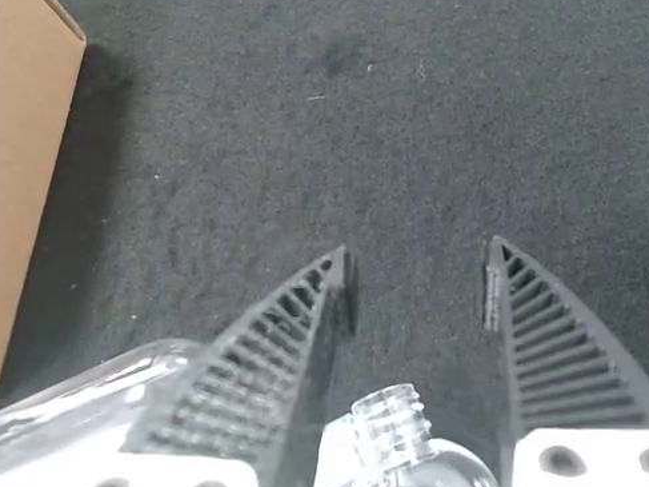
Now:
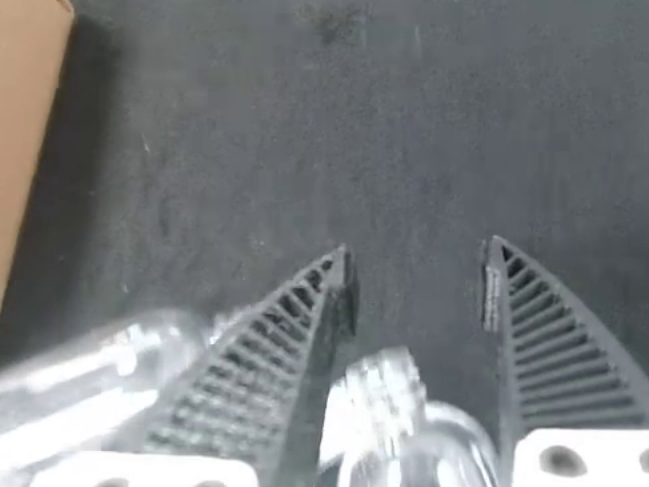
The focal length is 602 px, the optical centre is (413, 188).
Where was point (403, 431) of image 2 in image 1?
[407, 461]
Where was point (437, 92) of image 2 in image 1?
[442, 123]
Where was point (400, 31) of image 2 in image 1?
[405, 62]
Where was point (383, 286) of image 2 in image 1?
[388, 317]
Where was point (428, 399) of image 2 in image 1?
[432, 434]
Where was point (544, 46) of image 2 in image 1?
[547, 77]
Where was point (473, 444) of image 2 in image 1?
[477, 478]
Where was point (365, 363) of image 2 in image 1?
[371, 397]
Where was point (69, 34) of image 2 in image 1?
[81, 62]
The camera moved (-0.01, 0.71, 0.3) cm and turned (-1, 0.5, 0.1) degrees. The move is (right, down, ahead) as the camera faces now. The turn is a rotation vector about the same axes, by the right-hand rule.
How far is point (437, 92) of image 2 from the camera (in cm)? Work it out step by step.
Same point in image 1: (442, 123)
Lens distortion: small
Without the rotation = (442, 123) rotated by (1, -0.5, -0.1) degrees = (437, 112)
Disparity in y = 112 - 92 = 20 px
Pixels from centre = 112 - 188 = -76 px
Depth = (focal length * move down - pixels from centre * move ahead) / disparity = (602 * 0.71 - (-76) * 0.3) / 20 = (427.42 - (-22.8)) / 20 = 450.22 / 20 = 22.5 cm
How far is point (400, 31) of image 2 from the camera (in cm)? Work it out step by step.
Same point in image 1: (405, 62)
Lens distortion: small
Without the rotation = (405, 62) rotated by (1, -0.5, -0.1) degrees = (399, 51)
Disparity in y = 51 - 31 = 20 px
Pixels from centre = 51 - 188 = -137 px
Depth = (focal length * move down - pixels from centre * move ahead) / disparity = (602 * 0.71 - (-137) * 0.3) / 20 = (427.42 - (-41.1)) / 20 = 468.52 / 20 = 23.4 cm
